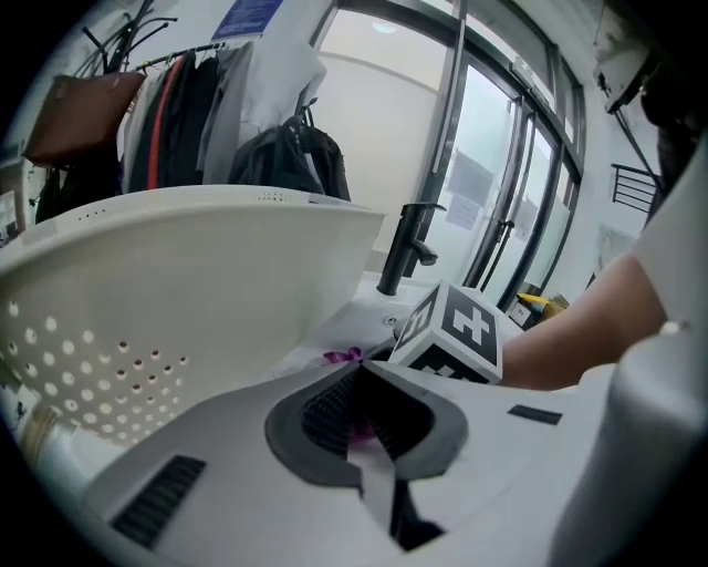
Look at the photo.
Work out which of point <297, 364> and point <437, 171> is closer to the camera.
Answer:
point <297, 364>
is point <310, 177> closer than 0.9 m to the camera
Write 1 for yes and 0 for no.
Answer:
1
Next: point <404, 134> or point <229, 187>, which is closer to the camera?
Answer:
point <229, 187>
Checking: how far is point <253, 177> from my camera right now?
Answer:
0.398 m
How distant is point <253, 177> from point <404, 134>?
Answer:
0.974 m
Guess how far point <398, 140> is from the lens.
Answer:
0.856 m
